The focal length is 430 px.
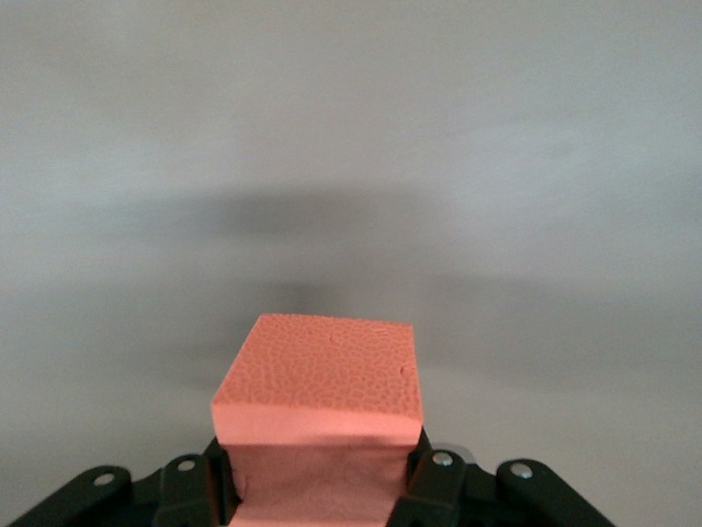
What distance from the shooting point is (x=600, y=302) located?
0.265m

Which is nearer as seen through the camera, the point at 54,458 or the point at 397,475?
the point at 397,475

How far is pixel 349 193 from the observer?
10.79 inches

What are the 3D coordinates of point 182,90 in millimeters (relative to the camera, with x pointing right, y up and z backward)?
(-112, 115, -277)

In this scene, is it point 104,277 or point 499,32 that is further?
point 104,277

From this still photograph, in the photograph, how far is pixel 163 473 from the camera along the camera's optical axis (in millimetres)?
110

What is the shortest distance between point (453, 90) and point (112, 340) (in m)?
0.297

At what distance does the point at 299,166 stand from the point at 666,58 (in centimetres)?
22.0

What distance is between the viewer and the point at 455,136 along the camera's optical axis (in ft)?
0.850

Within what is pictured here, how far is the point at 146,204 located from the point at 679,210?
1.119ft

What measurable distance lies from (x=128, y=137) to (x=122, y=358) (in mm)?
161

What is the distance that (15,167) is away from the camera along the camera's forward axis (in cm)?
30.2

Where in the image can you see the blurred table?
(351, 132)

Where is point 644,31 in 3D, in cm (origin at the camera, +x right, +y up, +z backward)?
(16.3, 13.1, -23.6)

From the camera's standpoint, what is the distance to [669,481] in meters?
0.278

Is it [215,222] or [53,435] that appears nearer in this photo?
[215,222]

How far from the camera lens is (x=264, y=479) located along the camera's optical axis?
13.1 centimetres

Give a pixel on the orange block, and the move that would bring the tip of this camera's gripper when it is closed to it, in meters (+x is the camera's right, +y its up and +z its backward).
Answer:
[320, 379], offset (0.000, 0.023, 0.027)

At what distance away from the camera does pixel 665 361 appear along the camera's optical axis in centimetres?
26.5
